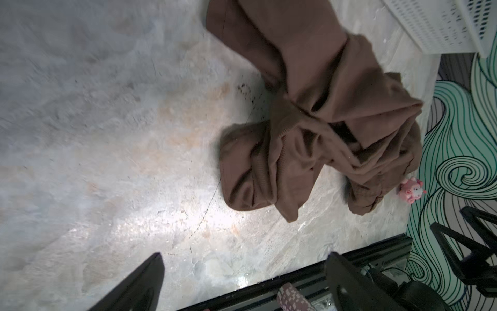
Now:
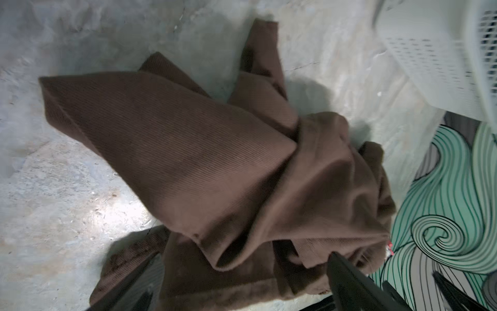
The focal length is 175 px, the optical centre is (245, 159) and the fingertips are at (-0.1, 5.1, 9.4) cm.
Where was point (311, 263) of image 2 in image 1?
[367, 142]
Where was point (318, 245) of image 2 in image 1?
[370, 125]
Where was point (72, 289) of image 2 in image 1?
[198, 164]
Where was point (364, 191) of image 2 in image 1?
[395, 83]
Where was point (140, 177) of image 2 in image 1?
[272, 33]
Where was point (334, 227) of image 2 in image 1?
[381, 100]
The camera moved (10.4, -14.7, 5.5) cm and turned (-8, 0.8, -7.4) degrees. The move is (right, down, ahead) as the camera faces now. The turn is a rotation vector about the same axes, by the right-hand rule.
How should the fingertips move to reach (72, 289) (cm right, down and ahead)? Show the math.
Same point in image 1: (198, 164)
Lens distortion: small
Without the rotation = (198, 164) rotated by (8, -0.8, 7.4) degrees = (196, 133)
Disparity in y = 133 - 289 = -156 px
Pixels from centre = 133 - 159 = -26 px
Depth = (focal length × move down - pixels from centre × move ahead) / disparity = (175 × (-14.7) - (-26) × 5.5) / (-156) = (-2572.5 - (-143)) / (-156) = -2429.5 / (-156) = 15.6 cm
Right of the camera ≈ -15.6 cm
Down from the camera ≈ 10.9 cm
From the fingertips = (right, down, depth) - fingertips = (-15.6, 10.9, 15.6) - (-0.1, 5.1, 9.4) = (-15.5, 5.8, 6.2) cm
Would closing now pinch that exact spot? no
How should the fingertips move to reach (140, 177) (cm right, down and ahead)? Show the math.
Same point in image 1: (272, 33)
Lens distortion: small, but non-square pixels can throw off triangulation
Depth by eye ≈ 10.2 cm
Right of the camera = (x - centre x) × depth / focal length = (140 - 245) × 10.2 / 175 = -6.1 cm
Down from the camera = (y - centre y) × depth / focal length = (177 - 159) × 10.2 / 175 = 1.0 cm
From the fingertips = (right, down, depth) - fingertips = (-6.1, 1.0, 10.2) - (-0.1, 5.1, 9.4) = (-6.0, -4.1, 0.8) cm
Would closing now pinch that exact spot? no
